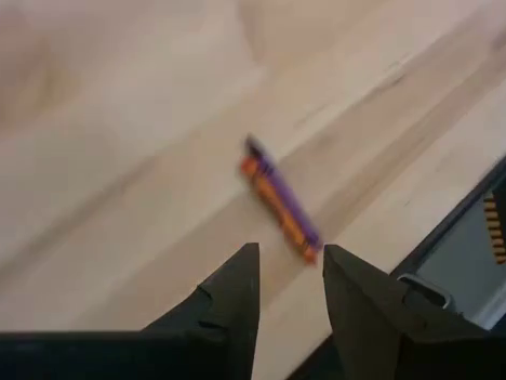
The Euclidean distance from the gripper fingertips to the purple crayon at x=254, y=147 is 4.5 inches.
